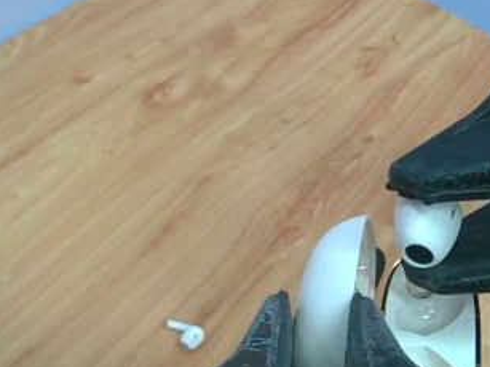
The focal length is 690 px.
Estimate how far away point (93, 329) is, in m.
0.506
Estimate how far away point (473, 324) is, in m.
0.162
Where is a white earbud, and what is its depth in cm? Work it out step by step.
Position in the image: (426, 222)
Edges: (423, 267), (429, 204)
Apparent size = sqrt((429 - 423)**2 + (267 - 204)**2) = 63 px
Real size ~ 1.4 cm
Depth = focal length * real size / apparent size = 690 * 1.4 / 63 = 15.3 cm
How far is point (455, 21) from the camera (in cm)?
84.1
